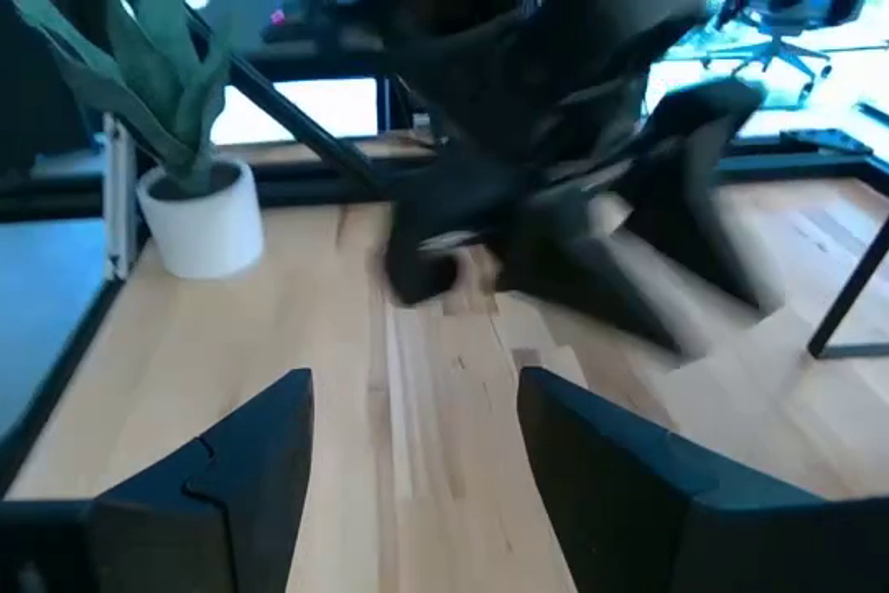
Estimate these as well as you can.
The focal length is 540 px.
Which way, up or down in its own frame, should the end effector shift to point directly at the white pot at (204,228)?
down
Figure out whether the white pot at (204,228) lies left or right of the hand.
left
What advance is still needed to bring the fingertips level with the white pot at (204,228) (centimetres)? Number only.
34
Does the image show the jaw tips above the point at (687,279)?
no
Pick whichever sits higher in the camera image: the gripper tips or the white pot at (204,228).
the white pot at (204,228)
